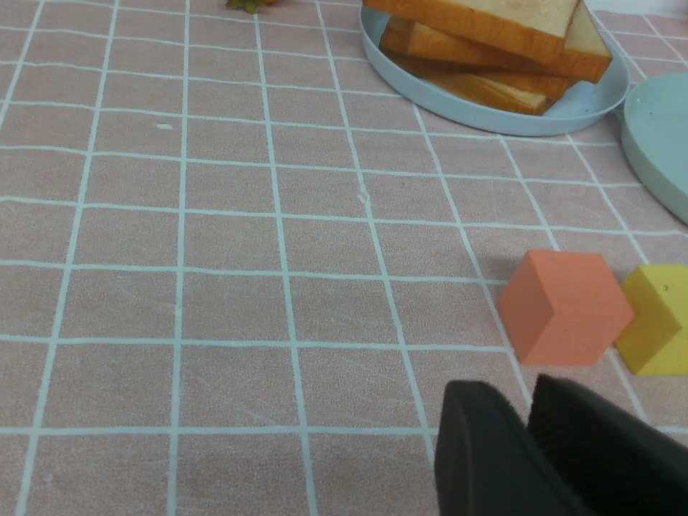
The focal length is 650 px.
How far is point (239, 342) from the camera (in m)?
0.26
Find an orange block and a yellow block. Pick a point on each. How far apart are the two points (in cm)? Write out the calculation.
Orange block: at (562, 308), depth ≈ 25.9 cm
Yellow block: at (671, 319), depth ≈ 26.7 cm
Offset across the image ≈ 4.9 cm
Depth offset = 26.7 - 25.9 = 0.8 cm
Distance = √(offset across the image² + depth offset²) = √(4.9² + 0.8²) = 5.0 cm
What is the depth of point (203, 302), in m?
0.27
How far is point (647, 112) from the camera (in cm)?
44.8
